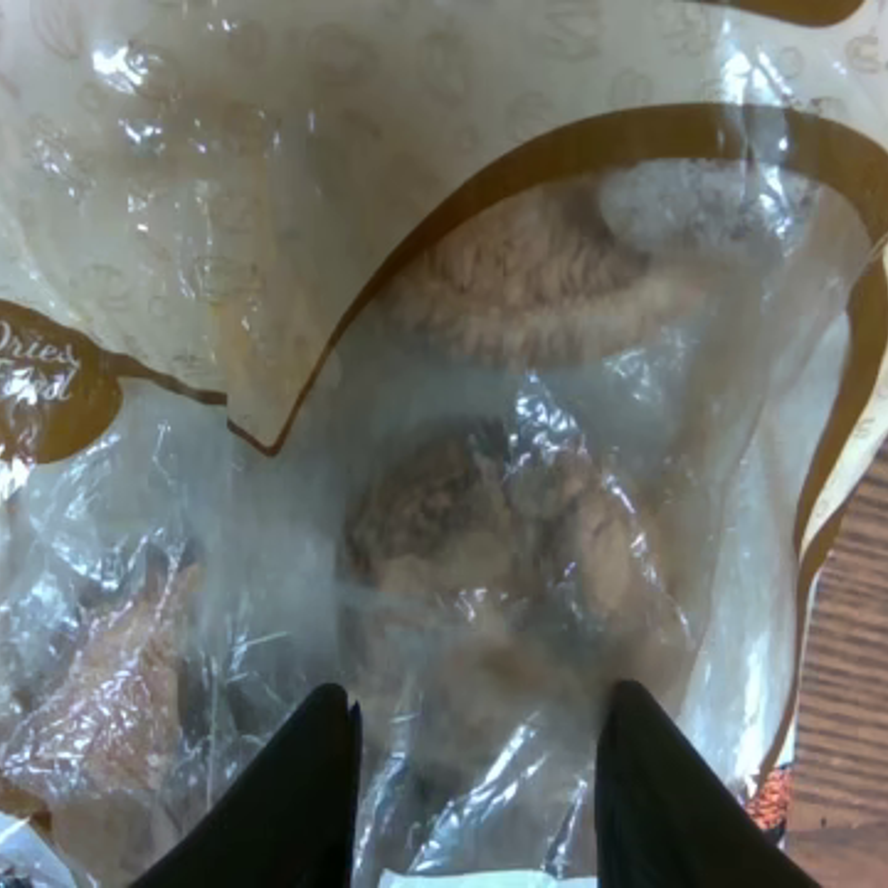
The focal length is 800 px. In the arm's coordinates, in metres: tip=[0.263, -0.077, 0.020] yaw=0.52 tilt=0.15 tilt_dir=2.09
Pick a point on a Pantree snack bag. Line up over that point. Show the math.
Pantree snack bag: pixel (432, 297)
Spot straight below the gripper: (460, 616)
Error right in the picture ≈ -0.004 m
Error up in the picture ≈ 0.049 m
Picture right, in the arm's axes = (cos(yaw), sin(yaw)) = (cos(0.52), sin(0.52)) = (0.868, 0.497)
Picture up, in the arm's axes = (-sin(yaw), cos(yaw)) = (-0.497, 0.868)
Move = error right · picture right + error up · picture up = -0.004 · (0.868, 0.497) + 0.049 · (-0.497, 0.868) = (-0.028, 0.041) m
Goal = tip + move = (0.263, -0.077) + (-0.028, 0.041) = (0.235, -0.036) m
Distance to move = √((-0.028)² + 0.041²) = 0.050 m
Lined up already (within 0.02 m)? 0.050 ≥ 0.02, so no
